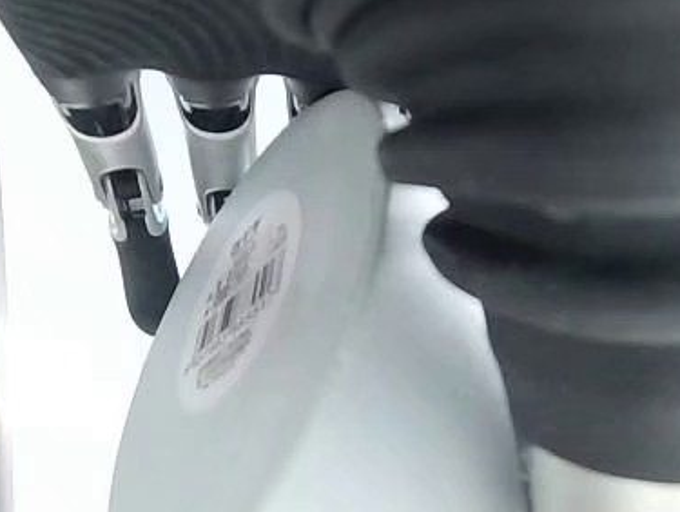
Is the barcode sticker located at (240, 295) in front of the point at (367, 494), as seen from the camera? Return a boolean.
Answer:
false
Any idea how far the point at (176, 492) is from the barcode sticker located at (240, 295)? Give it in millimeters. Number only.
Answer:
37
Estimate how far from the lens the point at (176, 492) is. Give it in millimeters. Number only.
Answer:
95
Camera-to-point at (185, 387) range? Give it in millimeters. Number only.
Answer:
111
Where along the depth axis is the point at (361, 295), counting from the camera? Give it in millimeters. Number only.
Answer:
73
What's the camera's distance to the point at (432, 216)? Give it in millimeters. Number only.
Answer:
77
